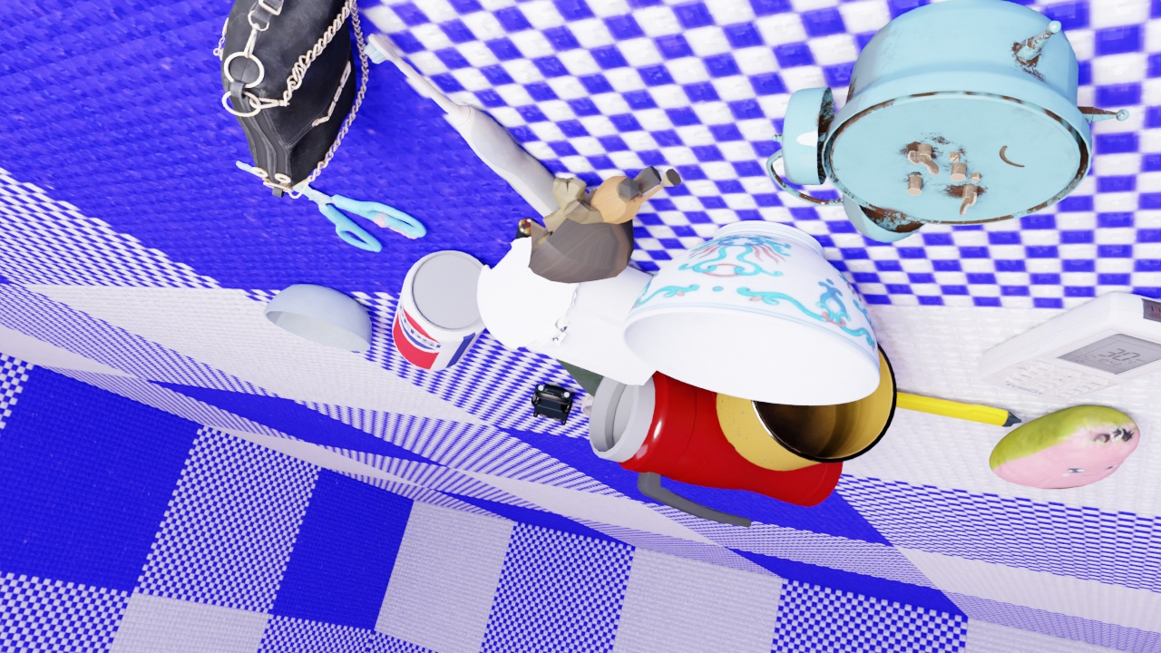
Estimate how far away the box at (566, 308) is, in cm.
54.1
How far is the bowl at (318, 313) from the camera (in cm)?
82.2
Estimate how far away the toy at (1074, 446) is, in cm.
61.3
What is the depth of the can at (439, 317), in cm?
66.6
